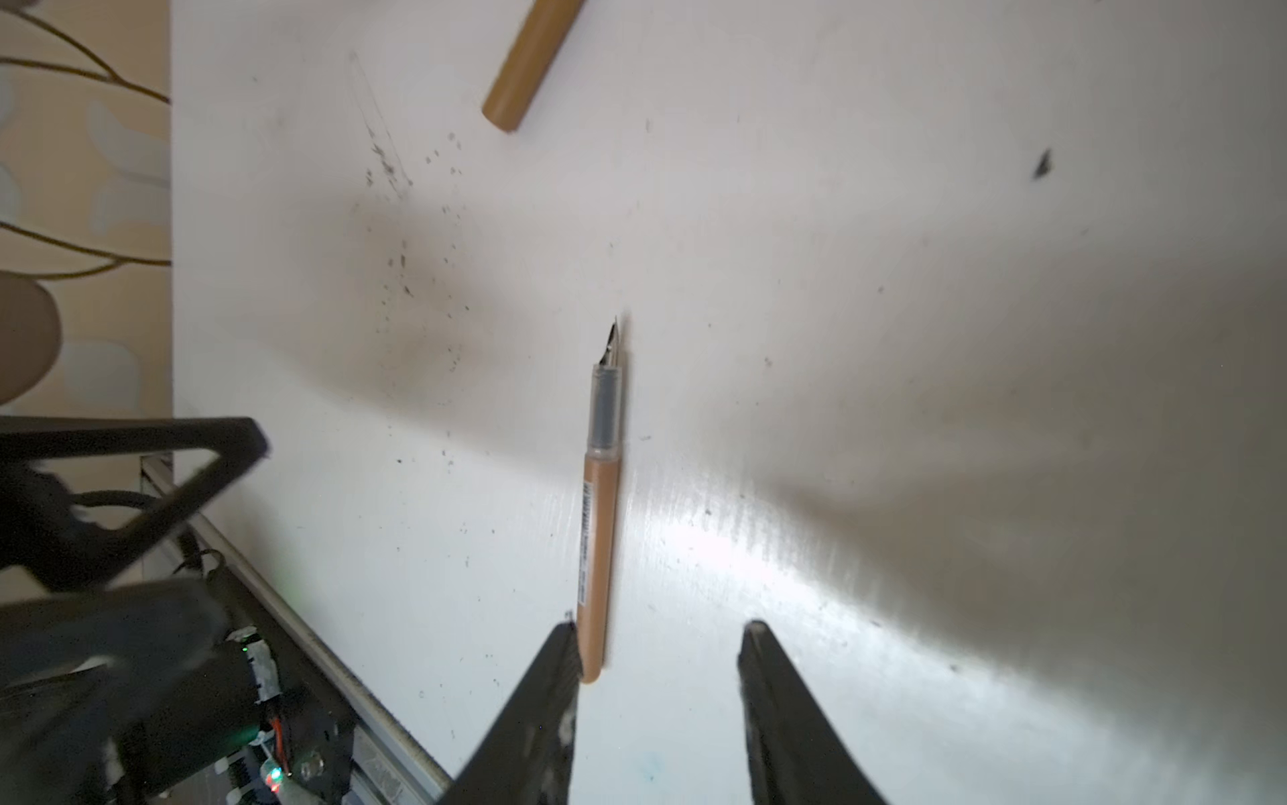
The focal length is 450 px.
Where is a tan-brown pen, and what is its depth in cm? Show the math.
Location: (605, 378)
Endpoints: (584, 682), (614, 321)
Apparent size = sqrt((614 - 584)**2 + (682 - 321)**2) = 362 px
Physical size ~ 12.8 cm
Depth = focal length * physical size / apparent size = 450 * 12.8 / 362 = 15.9 cm
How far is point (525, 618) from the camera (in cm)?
19.1
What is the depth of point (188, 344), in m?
0.38
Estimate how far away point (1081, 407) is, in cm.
9.8
